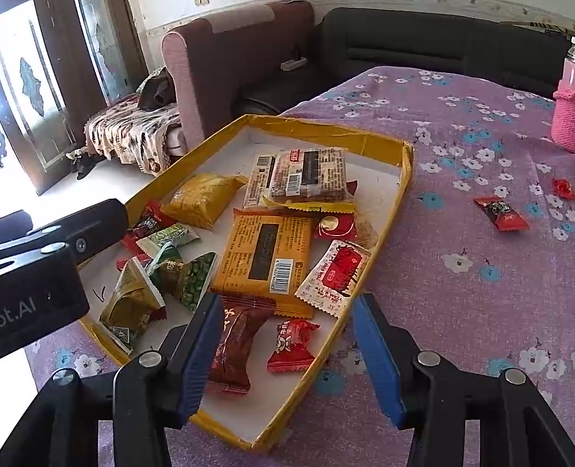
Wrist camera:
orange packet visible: Yes
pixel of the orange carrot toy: Can't see any orange carrot toy
